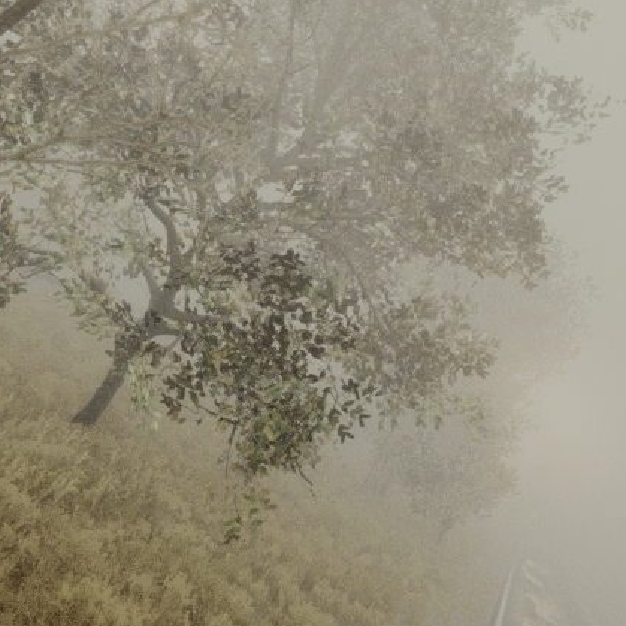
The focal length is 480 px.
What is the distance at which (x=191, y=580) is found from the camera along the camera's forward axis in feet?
25.5

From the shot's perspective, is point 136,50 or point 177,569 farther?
point 136,50

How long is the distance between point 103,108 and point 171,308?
14.8ft

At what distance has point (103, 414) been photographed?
13.2 metres

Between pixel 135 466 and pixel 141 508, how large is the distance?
0.88 metres

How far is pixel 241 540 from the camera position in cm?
993

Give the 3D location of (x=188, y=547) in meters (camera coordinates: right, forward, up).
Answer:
(-2.13, 9.52, -4.11)

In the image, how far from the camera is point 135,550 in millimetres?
7821

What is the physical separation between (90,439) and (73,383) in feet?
14.4

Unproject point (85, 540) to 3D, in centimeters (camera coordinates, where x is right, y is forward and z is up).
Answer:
(-273, 666, -272)

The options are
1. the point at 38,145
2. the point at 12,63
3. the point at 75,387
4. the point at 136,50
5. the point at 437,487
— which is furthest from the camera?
the point at 437,487

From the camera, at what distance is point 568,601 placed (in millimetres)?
30480

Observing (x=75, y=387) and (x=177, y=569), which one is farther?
(x=75, y=387)

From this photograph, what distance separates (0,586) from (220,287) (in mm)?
4101

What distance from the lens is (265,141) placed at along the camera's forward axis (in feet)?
52.5

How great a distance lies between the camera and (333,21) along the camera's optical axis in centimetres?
1378

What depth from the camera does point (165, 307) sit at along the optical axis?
11534 mm

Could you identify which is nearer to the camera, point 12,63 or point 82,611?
point 82,611

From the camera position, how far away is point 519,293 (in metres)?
23.5

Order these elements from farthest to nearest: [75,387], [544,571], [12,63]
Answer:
[544,571], [75,387], [12,63]

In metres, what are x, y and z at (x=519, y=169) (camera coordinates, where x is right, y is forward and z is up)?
(4.42, 9.46, 3.08)

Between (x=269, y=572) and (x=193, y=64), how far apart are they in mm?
10064
